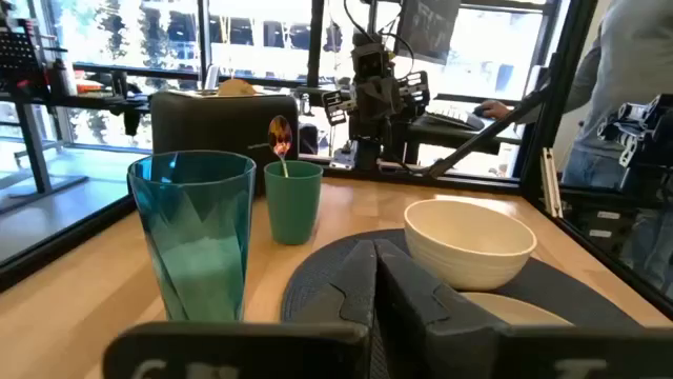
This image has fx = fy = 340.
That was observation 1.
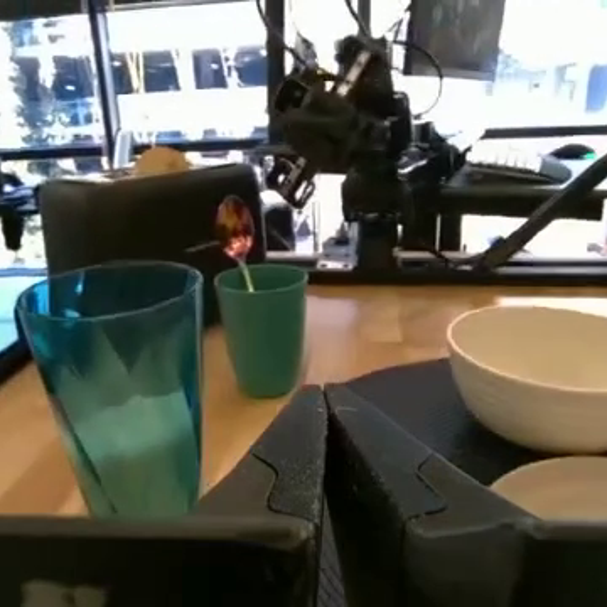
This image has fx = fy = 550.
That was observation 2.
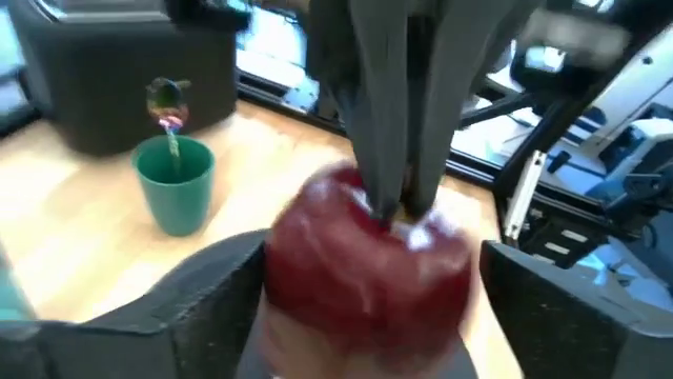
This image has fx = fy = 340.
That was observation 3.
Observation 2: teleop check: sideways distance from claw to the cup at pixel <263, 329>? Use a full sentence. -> In the left-right direction, the cup at pixel <263, 329> is displaced from the claw by 0.6 inches left.
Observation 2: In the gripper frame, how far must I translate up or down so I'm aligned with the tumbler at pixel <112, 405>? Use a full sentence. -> For the arm to point straight at the tumbler at pixel <112, 405>, its up/down shift in the gripper's own frame is 2.9 inches down.
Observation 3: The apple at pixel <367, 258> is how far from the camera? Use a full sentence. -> Relative to the camera, the apple at pixel <367, 258> sits at a depth of 3.6 inches.
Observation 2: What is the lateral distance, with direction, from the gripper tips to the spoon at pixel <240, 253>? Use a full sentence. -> For the fingers to line up with the spoon at pixel <240, 253>, the hand should shift 1.5 inches left.
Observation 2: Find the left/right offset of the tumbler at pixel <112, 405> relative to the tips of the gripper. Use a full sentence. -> Measured left/right from the fingertips, the tumbler at pixel <112, 405> sits 3.3 inches left.
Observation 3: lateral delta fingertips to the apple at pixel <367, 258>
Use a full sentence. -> Measured sideways from the fingers, the position of the apple at pixel <367, 258> is 0.1 inches left.
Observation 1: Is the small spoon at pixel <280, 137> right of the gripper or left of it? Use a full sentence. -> For alignment with the small spoon at pixel <280, 137>, the direction of travel is left.
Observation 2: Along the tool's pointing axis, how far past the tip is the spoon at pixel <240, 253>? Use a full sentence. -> Looking down the gripper's axis, the fingertips are behind the spoon at pixel <240, 253> by 15.2 inches.
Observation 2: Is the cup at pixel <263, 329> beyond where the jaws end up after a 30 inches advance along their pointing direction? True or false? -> false
